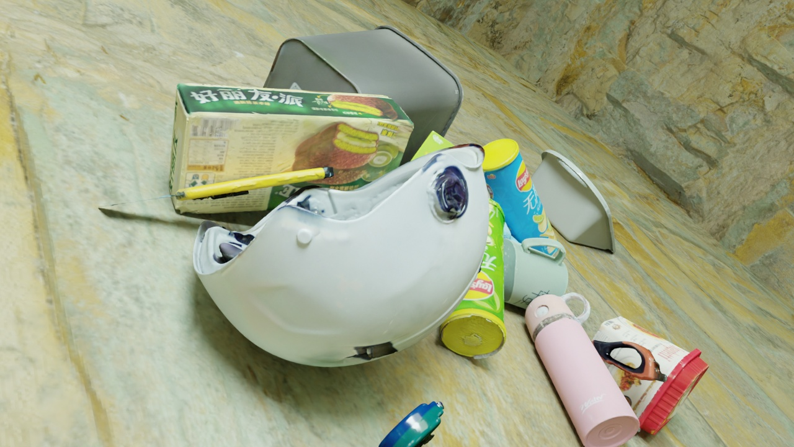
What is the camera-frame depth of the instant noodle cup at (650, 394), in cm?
74.9
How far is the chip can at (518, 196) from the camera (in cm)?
90.1
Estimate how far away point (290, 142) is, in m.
0.567
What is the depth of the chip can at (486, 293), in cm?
69.1
